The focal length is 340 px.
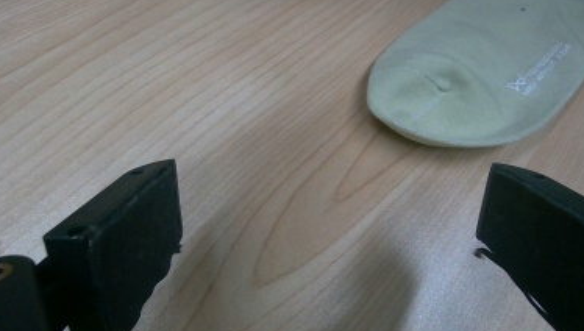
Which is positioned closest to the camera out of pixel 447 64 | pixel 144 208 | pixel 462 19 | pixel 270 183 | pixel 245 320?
pixel 144 208

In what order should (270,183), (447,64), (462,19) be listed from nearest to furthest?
1. (270,183)
2. (447,64)
3. (462,19)

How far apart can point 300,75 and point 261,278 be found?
0.276 feet

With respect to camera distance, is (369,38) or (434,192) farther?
(369,38)

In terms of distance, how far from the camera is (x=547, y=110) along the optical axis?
0.486ft

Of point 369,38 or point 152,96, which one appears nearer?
point 152,96

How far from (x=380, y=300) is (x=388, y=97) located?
0.078 m

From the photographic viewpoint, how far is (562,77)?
0.159 m

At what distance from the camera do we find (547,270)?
0.068 meters

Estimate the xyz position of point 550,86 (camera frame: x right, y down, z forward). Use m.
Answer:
(0.121, -0.037, 0.155)

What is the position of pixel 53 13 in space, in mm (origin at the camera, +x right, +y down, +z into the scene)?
(-100, -64, 142)

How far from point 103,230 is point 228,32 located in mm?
115

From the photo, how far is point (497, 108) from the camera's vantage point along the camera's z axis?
14.4 centimetres

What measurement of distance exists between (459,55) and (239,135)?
112 millimetres

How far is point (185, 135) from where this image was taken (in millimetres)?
124

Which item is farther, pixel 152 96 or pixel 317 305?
pixel 152 96

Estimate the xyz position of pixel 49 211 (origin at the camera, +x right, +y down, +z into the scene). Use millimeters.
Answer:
(-76, 14, 106)

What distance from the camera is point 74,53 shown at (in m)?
0.134

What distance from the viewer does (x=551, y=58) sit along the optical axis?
6.49 inches

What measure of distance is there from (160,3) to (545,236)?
0.165 meters

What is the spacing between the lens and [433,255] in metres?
0.115

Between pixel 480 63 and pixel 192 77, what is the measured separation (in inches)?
5.15

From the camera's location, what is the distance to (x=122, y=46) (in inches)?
5.48
